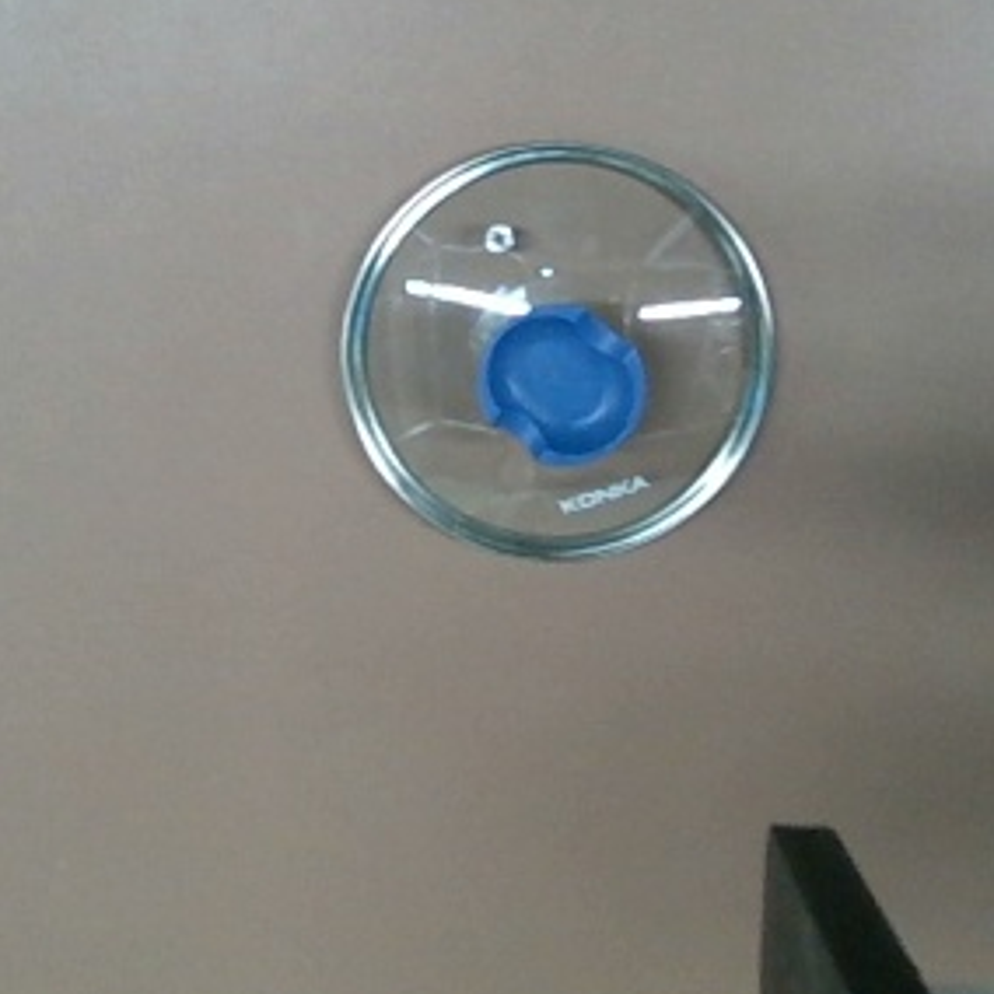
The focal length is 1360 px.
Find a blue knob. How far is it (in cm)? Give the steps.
Location: (561, 376)
Edges: (500, 332), (629, 439)
Size in pixels = sqrt((629 - 500)^2 + (439 - 332)^2) = 168 px
Physical size: about 6.3 cm
Depth = focal length * physical size / size in pixels = 1360 * 6.3 / 168 = 51.0 cm
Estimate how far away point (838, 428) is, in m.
0.56
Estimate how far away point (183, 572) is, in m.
0.58
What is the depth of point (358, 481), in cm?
57.1
